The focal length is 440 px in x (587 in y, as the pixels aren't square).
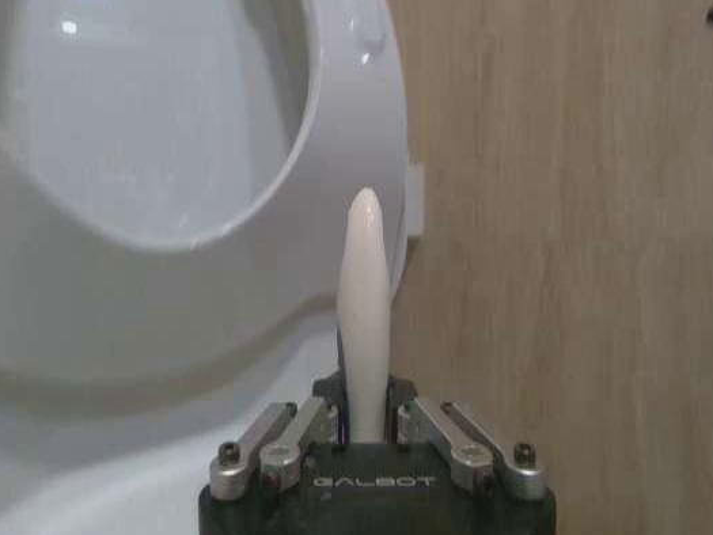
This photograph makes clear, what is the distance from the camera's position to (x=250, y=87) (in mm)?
360

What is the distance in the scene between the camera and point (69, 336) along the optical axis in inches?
9.48

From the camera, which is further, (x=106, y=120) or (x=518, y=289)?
(x=518, y=289)

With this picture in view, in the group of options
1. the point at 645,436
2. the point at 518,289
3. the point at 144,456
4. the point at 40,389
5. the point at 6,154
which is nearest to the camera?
the point at 6,154

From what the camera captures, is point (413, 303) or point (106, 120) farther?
point (413, 303)

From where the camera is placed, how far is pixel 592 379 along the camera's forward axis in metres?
0.537

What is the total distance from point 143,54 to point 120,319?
15.5 cm

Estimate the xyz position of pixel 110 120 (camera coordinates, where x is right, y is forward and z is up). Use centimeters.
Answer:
(-17.2, 29.9, 7.7)

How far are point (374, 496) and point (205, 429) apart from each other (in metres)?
0.241

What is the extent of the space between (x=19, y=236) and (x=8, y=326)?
39mm

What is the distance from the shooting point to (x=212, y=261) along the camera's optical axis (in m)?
0.268

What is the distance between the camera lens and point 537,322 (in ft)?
1.933

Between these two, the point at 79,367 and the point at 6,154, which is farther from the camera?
the point at 79,367

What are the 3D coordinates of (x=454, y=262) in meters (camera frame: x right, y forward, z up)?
(0.149, 0.688, 0.006)

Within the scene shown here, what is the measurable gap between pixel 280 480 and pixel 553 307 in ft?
1.729

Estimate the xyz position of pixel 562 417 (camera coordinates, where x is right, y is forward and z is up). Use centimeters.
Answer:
(25.8, 56.4, -14.1)

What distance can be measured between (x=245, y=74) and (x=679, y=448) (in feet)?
1.692

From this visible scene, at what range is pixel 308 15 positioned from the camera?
312 millimetres

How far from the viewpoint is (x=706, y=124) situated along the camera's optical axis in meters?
0.448

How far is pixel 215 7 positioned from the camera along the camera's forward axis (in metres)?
0.351

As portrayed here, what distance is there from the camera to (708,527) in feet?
1.482

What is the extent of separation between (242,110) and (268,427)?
0.261 m

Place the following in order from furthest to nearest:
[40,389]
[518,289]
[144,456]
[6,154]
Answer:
[518,289]
[144,456]
[40,389]
[6,154]
